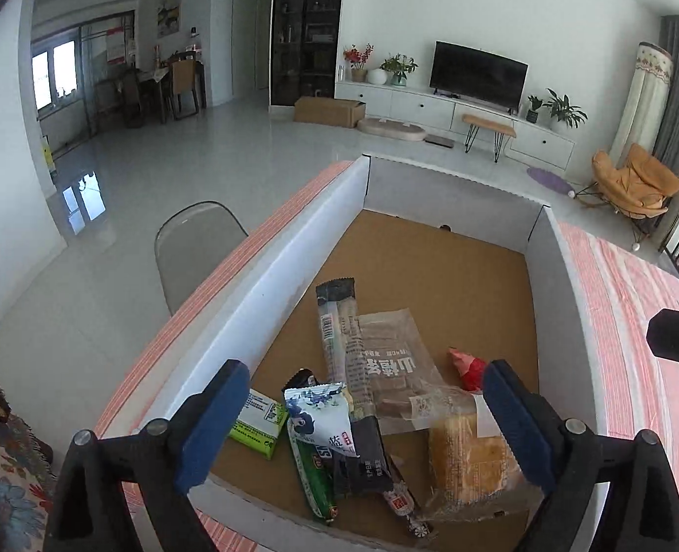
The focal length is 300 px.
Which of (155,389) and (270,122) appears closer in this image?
(155,389)

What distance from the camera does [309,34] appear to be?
2363 mm

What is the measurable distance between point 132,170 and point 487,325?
9.200 ft

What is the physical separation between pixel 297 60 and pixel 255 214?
2.207 metres

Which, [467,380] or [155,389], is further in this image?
[467,380]

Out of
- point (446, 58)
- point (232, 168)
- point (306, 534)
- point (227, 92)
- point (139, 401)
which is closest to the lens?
point (306, 534)

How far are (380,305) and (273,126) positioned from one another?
281.8cm

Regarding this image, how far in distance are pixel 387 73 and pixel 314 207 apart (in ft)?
9.377

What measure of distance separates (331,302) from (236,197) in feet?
5.126

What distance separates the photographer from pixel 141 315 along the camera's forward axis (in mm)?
1049

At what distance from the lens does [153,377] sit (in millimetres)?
247

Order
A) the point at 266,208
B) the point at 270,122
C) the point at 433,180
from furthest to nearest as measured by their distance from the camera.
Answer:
the point at 270,122 → the point at 266,208 → the point at 433,180

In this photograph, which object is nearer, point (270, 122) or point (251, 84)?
point (270, 122)

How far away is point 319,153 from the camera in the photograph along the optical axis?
2120 mm

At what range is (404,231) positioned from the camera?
46.7 centimetres

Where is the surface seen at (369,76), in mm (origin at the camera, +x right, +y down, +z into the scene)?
(249, -1953, 2482)

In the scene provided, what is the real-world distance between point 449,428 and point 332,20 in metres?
3.295

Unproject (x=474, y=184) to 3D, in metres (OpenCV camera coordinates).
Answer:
(0.202, -0.139, 0.411)

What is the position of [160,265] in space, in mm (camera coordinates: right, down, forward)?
(-436, -25, 641)

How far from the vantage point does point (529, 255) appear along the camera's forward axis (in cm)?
41.8

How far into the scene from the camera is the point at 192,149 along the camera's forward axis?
228.4 cm

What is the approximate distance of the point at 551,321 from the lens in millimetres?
288

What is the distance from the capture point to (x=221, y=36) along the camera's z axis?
2.856 meters
